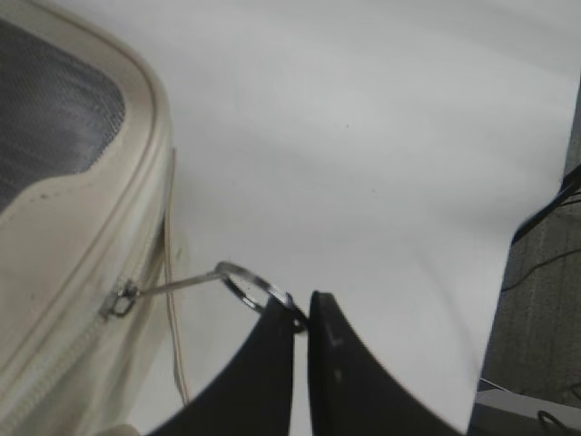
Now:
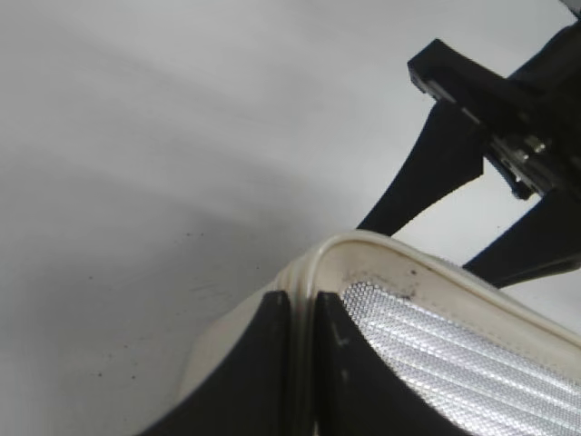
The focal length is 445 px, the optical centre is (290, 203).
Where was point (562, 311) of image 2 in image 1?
[389, 206]
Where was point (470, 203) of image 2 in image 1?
[302, 104]
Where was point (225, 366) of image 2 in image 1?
on the gripper
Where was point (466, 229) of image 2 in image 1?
[288, 125]
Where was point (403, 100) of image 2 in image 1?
[254, 20]
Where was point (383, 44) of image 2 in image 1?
out of view
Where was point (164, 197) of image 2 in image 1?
out of view
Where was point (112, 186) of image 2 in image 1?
out of view
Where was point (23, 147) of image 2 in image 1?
out of view
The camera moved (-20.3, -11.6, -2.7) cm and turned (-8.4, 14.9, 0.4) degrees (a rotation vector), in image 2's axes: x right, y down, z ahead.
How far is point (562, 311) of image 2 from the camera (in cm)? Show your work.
Same point in image 1: (389, 206)
Lens distortion: small
With the camera's turn undone = (389, 206) rotated by (8.4, -14.9, -0.4) degrees = (272, 140)
Disparity in x = 272 - 562 = -290 px
Pixels from centre = 272 - 290 = -18 px
Depth = (focal length × move right - pixels from centre × move ahead) / disparity = (445 × (-20.3) - (-18) × (-2.7)) / (-290) = (-9033.5 - 48.6) / (-290) = -9082.1 / (-290) = 31.3 cm
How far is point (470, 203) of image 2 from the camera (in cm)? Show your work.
Same point in image 1: (302, 104)
Lens distortion: small
With the camera's turn undone = (302, 104) rotated by (8.4, -14.9, -0.4) degrees = (181, 29)
Disparity in x = 181 - 470 = -289 px
Pixels from centre = 181 - 290 = -109 px
Depth = (focal length × move right - pixels from centre × move ahead) / disparity = (445 × (-20.3) - (-109) × (-2.7)) / (-289) = (-9033.5 - 294.3) / (-289) = -9327.8 / (-289) = 32.3 cm
